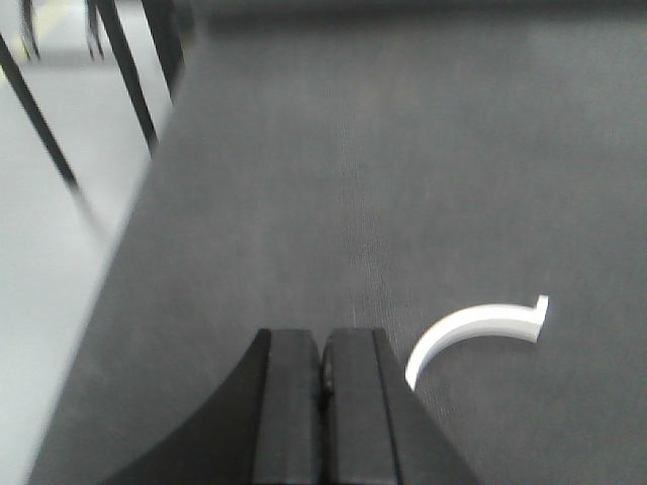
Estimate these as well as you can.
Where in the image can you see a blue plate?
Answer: I can't see the blue plate here.
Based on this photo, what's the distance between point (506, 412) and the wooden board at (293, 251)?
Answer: I can't spot any wooden board.
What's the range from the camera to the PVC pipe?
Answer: 16.2 inches.
